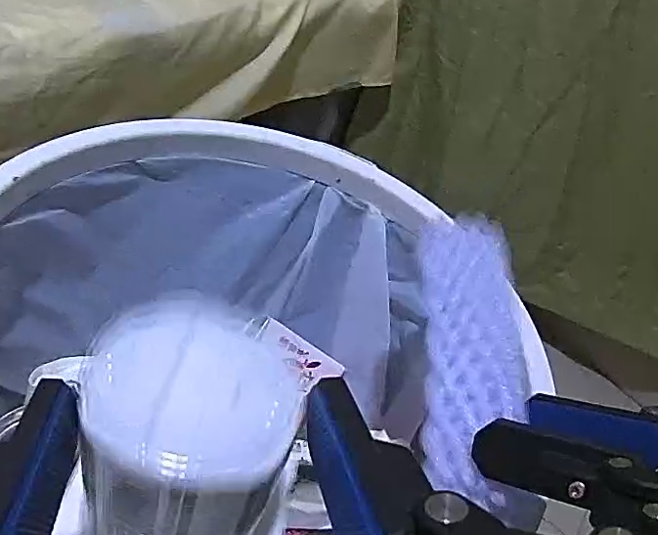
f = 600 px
Roughly how far is the spot at pixel column 193, row 434 from the spot at pixel column 409, row 114 in the actual scene? Don't use digits. Thirty-seven inches
Please tell me the depth of the spot at pixel column 406, row 58 as seen from the camera. Don't use digits. Thirty-seven inches
I need to know: is the spot at pixel column 570, row 185 nearer the camera than the spot at pixel column 193, row 434 is? Answer yes or no. No
Between the spot at pixel column 409, row 114 and the spot at pixel column 572, row 467, which is nearer the lens? The spot at pixel column 572, row 467
What distance separates the spot at pixel column 413, row 214 from the camera? Don't use digits. Eleven inches
Give an estimate of the distance between the spot at pixel column 572, row 467 and the spot at pixel column 406, row 58. Don't use digits. Thirty-five inches
How far back from the lens is the spot at pixel column 528, row 245? Don't use digits. Forty inches
What distance separates the spot at pixel column 413, row 214 from the spot at pixel column 528, row 245? Don't use digits. Thirty-one inches
